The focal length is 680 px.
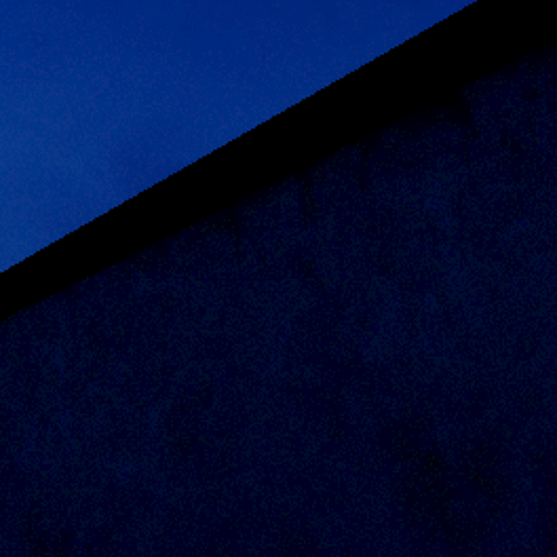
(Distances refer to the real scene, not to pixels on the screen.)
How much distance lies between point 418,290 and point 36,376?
2592mm

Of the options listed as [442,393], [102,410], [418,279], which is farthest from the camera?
[102,410]

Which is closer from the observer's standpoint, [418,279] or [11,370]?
[418,279]

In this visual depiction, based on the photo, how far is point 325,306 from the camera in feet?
9.75

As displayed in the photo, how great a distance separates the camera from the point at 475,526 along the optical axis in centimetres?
229

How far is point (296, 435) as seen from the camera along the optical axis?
9.52ft

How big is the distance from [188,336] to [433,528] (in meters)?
1.62

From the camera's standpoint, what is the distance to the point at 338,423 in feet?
9.12

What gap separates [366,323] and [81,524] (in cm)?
203

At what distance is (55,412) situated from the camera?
13.2ft

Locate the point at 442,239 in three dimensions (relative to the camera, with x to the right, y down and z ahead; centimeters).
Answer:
(66, -14, 269)

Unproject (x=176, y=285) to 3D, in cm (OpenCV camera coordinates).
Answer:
(-52, 6, 363)

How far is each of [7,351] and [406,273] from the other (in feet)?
9.43

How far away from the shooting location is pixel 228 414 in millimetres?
3181

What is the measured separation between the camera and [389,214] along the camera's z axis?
2883 mm

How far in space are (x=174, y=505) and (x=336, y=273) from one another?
1398mm

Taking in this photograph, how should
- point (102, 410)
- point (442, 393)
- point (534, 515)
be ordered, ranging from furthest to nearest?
point (102, 410), point (442, 393), point (534, 515)

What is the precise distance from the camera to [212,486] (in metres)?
3.14

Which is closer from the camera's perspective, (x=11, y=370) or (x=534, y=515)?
(x=534, y=515)

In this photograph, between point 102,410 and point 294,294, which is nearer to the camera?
point 294,294

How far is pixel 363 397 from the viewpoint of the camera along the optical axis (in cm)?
273

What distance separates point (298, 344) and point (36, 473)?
6.53ft

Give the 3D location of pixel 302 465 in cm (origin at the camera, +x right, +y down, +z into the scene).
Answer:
(11, 82, 284)
